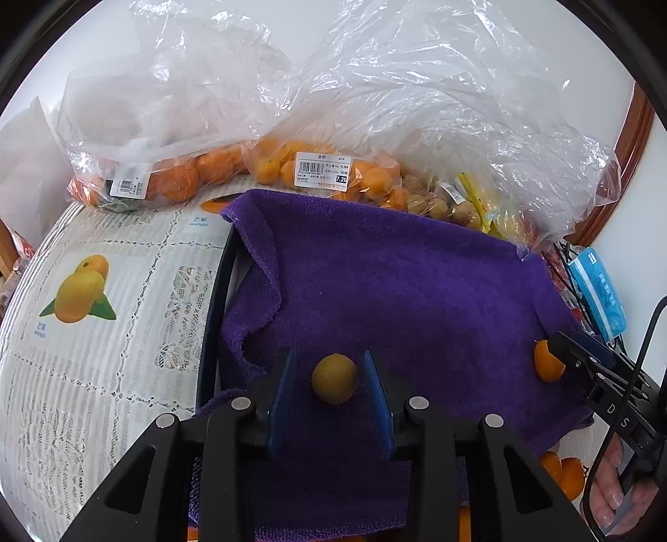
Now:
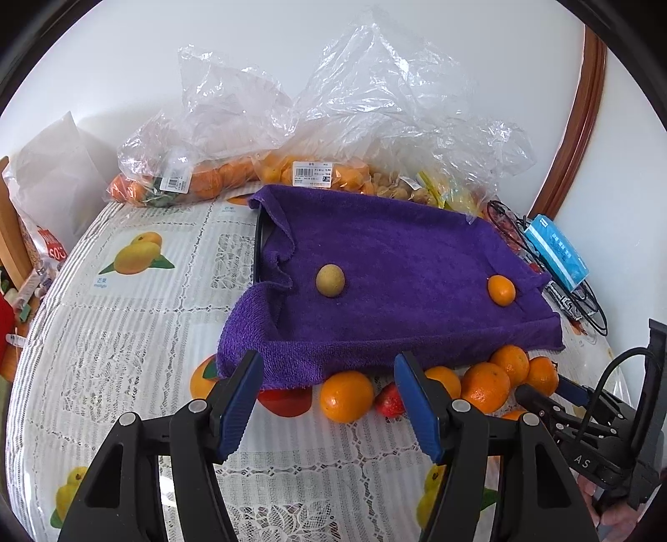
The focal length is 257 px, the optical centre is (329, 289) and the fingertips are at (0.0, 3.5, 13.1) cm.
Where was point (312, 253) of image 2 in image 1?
[308, 308]
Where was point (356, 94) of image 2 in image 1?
[400, 53]
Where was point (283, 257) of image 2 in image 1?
[258, 325]
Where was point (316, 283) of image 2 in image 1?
[312, 380]
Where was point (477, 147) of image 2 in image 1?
[560, 169]
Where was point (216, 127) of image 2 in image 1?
[182, 105]
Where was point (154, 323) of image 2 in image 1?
[90, 406]
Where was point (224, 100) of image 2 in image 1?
[190, 66]
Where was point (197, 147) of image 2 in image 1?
[159, 134]
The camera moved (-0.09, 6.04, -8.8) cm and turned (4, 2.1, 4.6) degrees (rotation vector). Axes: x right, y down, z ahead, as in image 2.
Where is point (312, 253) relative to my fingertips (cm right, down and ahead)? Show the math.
In image 1: (308, 308)
Lens distortion: small
Corrected for the turn = (308, 308) rotated by (-4, -2.1, -4.6) degrees = (301, 328)
Disparity in y = 328 - 253 = 75 px
Pixels from centre = 328 - 289 = 39 px
Depth = (focal length * move down - pixels from centre * move ahead) / disparity = (257 * 6.04 - 39 * (-8.8)) / 75 = (1552.28 - (-343.2)) / 75 = 1895.48 / 75 = 25.3 cm
Right of the camera = (x - centre x) * depth / focal length = (312 - 329) * 25.3 / 257 = -1.7 cm
Down from the camera = (y - centre y) * depth / focal length = (253 - 289) * 25.3 / 257 = -3.5 cm
From the fingertips = (right, down, depth) - fingertips = (-1.7, -3.5, 25.3) - (0.0, 3.5, 13.1) = (-1.7, -7.0, 12.2) cm
Would closing now pinch that exact spot? no
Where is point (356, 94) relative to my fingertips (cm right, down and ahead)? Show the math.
In image 1: (400, 53)
Lens distortion: too large to triangulate
Depth by eye: about 17.9 cm
Right of the camera: about 2.4 cm
Down from the camera: about -17.3 cm
From the fingertips = (right, down, depth) - fingertips = (2.4, -17.3, 17.9) - (0.0, 3.5, 13.1) = (2.4, -20.8, 4.8) cm
Would closing now pinch that exact spot? no
